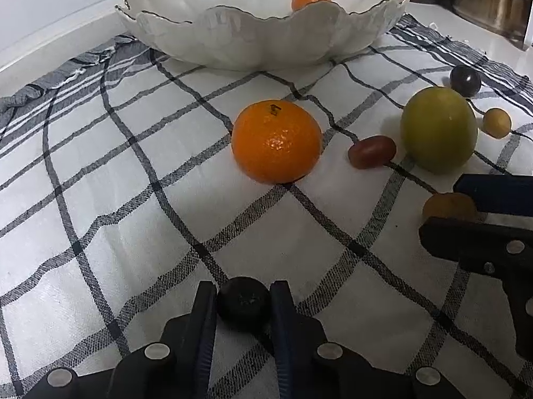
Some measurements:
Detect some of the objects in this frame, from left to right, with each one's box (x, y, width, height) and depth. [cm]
- green round fruit: [401, 87, 77, 87], 14.2 cm
- small yellow fruit: [482, 108, 30, 31], 17.0 cm

